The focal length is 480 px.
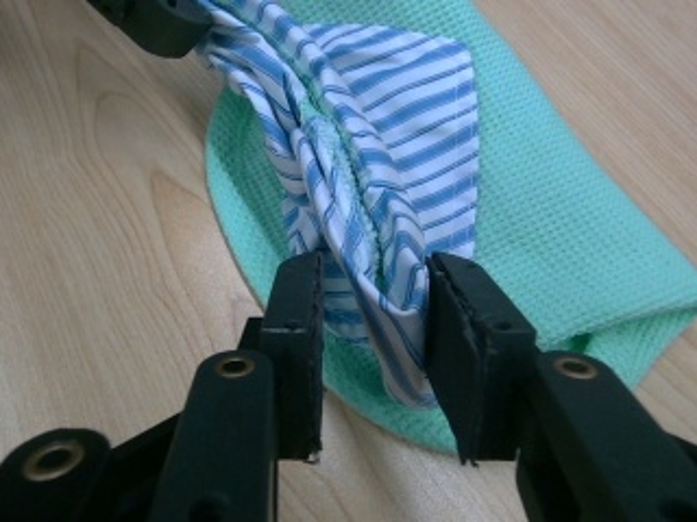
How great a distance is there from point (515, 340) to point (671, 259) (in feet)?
0.36

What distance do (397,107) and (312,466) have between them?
0.360 ft

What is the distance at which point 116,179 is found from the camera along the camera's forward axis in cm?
16.1

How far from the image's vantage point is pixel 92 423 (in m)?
0.13

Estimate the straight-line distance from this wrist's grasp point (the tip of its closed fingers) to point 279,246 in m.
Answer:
0.05

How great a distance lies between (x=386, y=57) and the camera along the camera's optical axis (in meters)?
0.16

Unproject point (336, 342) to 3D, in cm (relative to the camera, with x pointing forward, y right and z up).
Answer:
(12.6, -0.3, -2.2)

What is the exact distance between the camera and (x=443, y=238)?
0.14m

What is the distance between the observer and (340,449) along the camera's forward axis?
13.1cm

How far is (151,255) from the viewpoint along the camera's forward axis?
5.90 inches

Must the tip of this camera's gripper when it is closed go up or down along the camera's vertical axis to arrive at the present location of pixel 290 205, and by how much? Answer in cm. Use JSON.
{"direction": "up", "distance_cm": 2.2}

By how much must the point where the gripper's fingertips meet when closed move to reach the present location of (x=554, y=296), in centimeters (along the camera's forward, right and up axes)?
(2.6, 5.4, -0.4)

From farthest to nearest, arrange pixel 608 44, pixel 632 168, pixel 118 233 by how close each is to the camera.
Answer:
pixel 608 44 → pixel 632 168 → pixel 118 233

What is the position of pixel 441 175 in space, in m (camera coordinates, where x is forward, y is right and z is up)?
(0.142, 0.027, 0.026)

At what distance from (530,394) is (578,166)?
0.11m

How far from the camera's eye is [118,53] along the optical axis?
186 millimetres

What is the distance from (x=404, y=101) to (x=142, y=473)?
0.13m

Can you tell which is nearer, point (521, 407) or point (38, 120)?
point (521, 407)

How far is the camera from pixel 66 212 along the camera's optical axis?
15.4 centimetres

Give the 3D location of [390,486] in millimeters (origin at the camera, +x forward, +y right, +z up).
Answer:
(128, 11, -61)

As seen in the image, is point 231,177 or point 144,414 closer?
point 144,414

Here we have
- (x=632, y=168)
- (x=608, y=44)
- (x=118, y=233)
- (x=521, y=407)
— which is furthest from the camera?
(x=608, y=44)

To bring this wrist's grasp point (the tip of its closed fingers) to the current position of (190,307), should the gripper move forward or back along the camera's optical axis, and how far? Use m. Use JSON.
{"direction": "forward", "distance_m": 0.031}

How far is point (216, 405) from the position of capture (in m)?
0.06

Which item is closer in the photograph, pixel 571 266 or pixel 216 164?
pixel 571 266

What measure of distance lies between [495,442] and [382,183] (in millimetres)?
58

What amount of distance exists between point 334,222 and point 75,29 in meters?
0.17
